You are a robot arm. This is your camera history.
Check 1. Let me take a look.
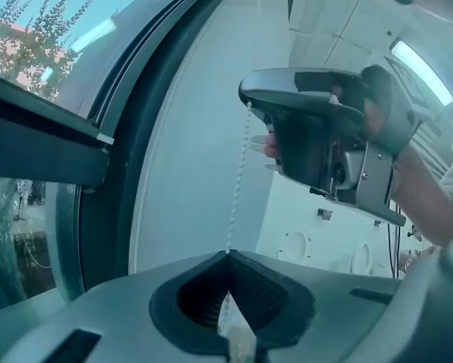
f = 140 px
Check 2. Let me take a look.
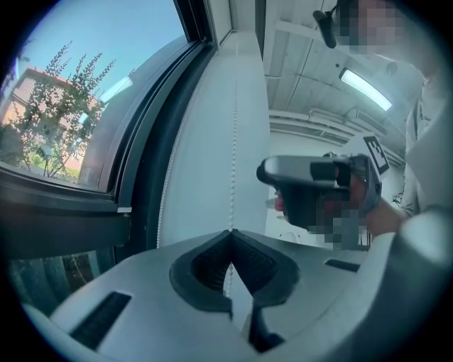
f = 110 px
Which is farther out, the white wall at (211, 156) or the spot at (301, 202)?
Of the pair the white wall at (211, 156) and the spot at (301, 202), the one farther out is the white wall at (211, 156).
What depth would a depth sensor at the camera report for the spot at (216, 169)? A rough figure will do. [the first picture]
The estimated depth of the spot at (216, 169) from the camera is 0.22 m.
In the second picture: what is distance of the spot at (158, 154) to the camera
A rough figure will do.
Measured from the camera, the spot at (158, 154) is 0.21 m away.
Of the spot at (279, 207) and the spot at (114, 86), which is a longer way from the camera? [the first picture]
Seen from the camera, of the spot at (279, 207) and the spot at (114, 86) the further one is the spot at (279, 207).
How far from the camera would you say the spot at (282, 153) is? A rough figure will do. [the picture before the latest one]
Relative to the camera, the spot at (282, 153) sits at a depth of 0.13 m.
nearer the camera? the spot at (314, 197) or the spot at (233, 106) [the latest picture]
In the comparison between the spot at (314, 197) and the spot at (233, 106), the closer to the camera is the spot at (314, 197).
